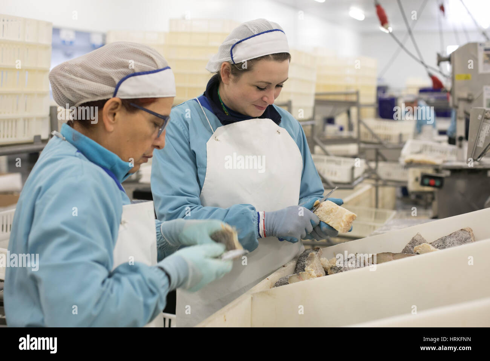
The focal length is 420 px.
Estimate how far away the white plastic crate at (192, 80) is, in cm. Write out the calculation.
Opposite edges: (174, 73), (211, 75)
True span ≈ 35.4 cm
Span in pixels = sqrt((211 - 174)^2 + (75 - 73)^2) = 37 px
Depth = focal length * true span / span in pixels = 420 * 35.4 / 37 = 401.8 cm
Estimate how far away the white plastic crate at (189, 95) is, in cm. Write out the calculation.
Opposite edges: (176, 90), (204, 90)
True span ≈ 27.1 cm
Span in pixels = 204 - 176 = 28 px
Depth = focal length * true span / span in pixels = 420 * 27.1 / 28 = 406.5 cm
